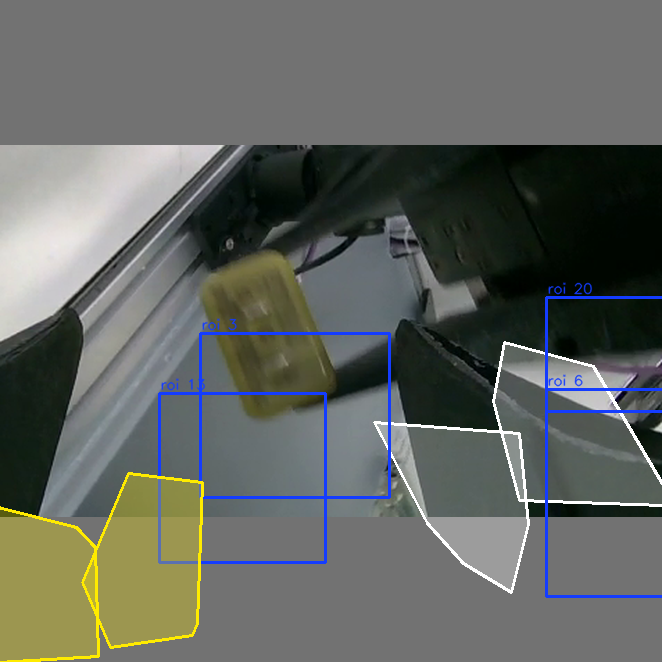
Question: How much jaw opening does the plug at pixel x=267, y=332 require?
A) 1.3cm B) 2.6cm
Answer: B) 2.6cm

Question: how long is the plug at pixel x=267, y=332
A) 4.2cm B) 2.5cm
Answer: A) 4.2cm

